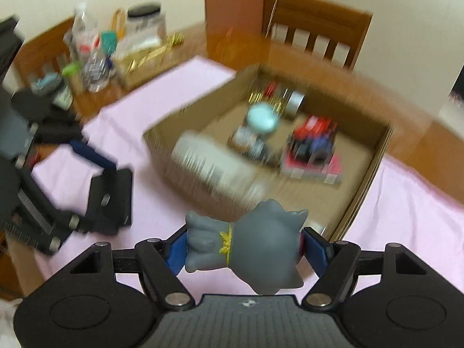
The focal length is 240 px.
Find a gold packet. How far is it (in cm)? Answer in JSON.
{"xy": [141, 57], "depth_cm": 44.0}
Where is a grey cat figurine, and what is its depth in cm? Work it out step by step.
Position in the image: (254, 243)
Edges: (186, 242), (300, 249)
Size in pixels = √((300 − 186)² + (249 − 242)²) = 114 px
Real size ≈ 6.2 cm
Depth = focal length × real size ÷ size in pixels = 240 × 6.2 ÷ 114 = 13.1 cm
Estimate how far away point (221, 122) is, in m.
0.372
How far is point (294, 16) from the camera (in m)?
0.725
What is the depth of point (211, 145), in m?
0.263
